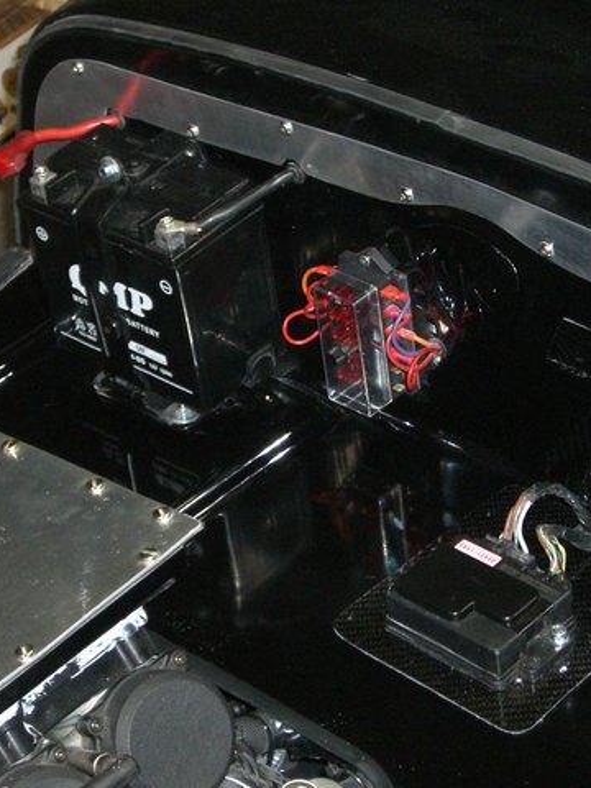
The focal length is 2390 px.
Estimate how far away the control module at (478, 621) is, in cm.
144.0
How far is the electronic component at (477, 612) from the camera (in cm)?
144.0
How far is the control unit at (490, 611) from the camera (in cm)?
144.0
